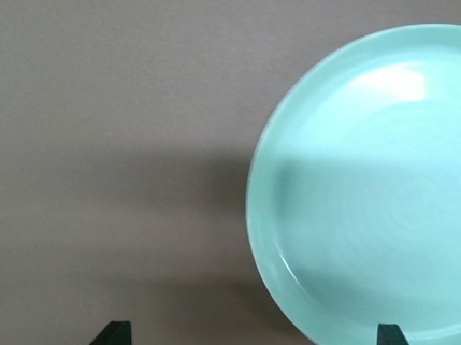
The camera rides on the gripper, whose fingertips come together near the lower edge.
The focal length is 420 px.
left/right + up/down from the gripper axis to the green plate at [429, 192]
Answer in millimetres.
Shift 91mm right and 47mm up.
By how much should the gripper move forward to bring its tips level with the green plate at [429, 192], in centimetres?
Close to 6.9cm.
